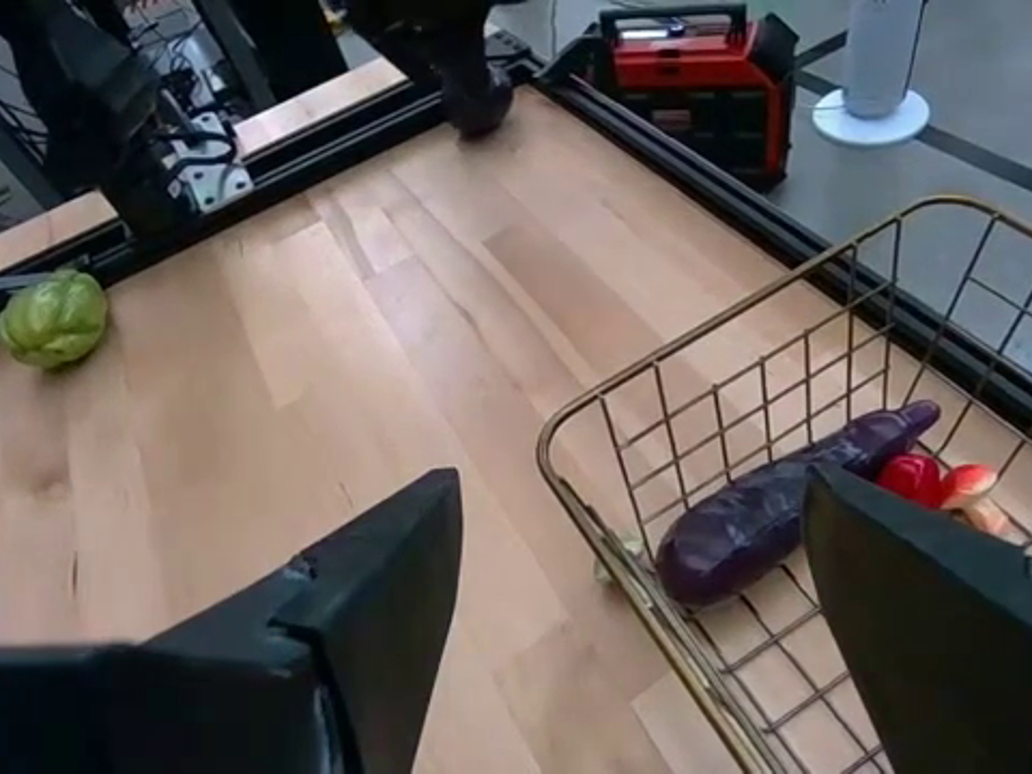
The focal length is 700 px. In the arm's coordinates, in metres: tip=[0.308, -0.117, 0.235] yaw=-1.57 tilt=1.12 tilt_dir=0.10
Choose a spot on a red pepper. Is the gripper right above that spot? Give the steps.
Red pepper: at (927, 478)
Spot straight below the gripper: below the image
Error right in the image ≈ 0.126 m
Error up in the image ≈ 0.135 m
Image right, in the arm's axes = (cos(yaw), sin(yaw)) = (cos(-1.57), sin(-1.57)) = (0.001, -1.000)
Image up, in the arm's axes = (-sin(yaw), cos(yaw)) = (1.000, 0.001)
Move = error right * image right + error up * image up = 0.126 * (0.001, -1.000) + 0.135 * (1.000, 0.001) = (0.135, -0.126) m
Target = tip + move = (0.308, -0.117) + (0.135, -0.126) = (0.443, -0.243) m
Distance to move = sqrt(0.135^2 + (-0.126)^2) = 0.185 m
Lined up (within 0.02 m)? 0.185 >= 0.02, so no
